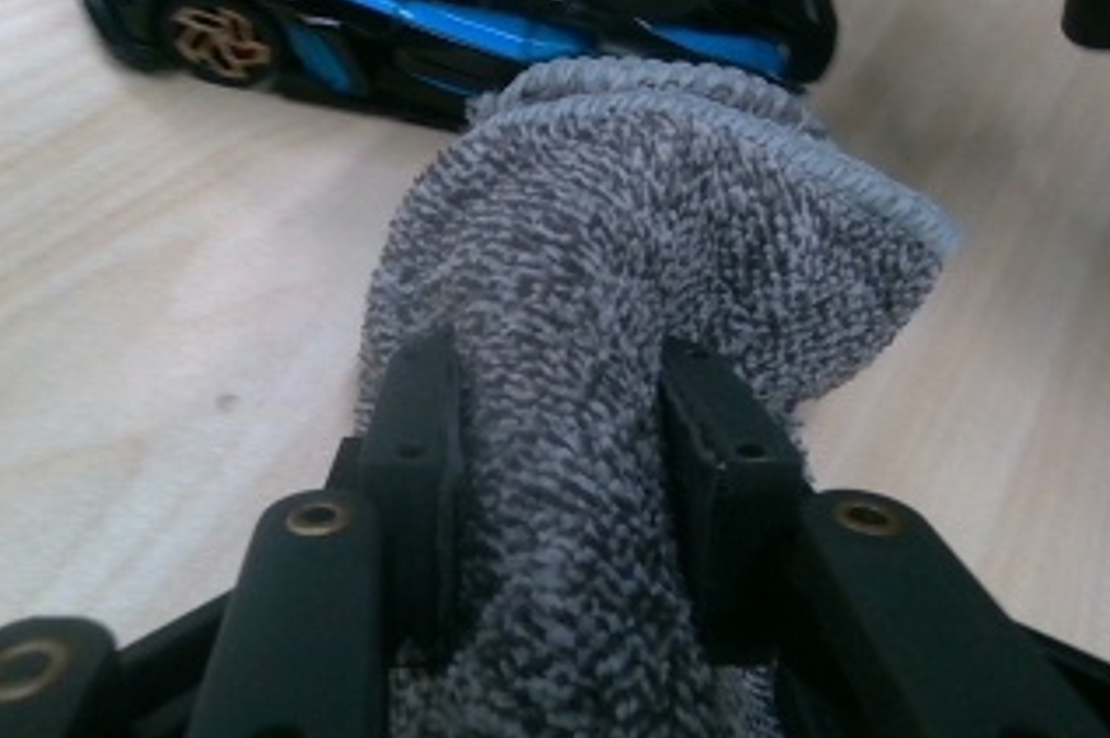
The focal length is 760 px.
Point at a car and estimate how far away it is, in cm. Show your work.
Position in the image: (397, 19)
Endpoints: (96, 24), (835, 24)
Size in pixels = 835 - 96 = 739 px
True size: about 14.6 cm
Depth = focal length * true size / size in pixels = 760 * 14.6 / 739 = 15.0 cm
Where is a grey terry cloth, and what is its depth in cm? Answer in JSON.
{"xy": [642, 208], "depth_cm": 8.6}
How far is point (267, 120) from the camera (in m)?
0.149
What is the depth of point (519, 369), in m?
0.078
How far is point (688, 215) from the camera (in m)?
0.087
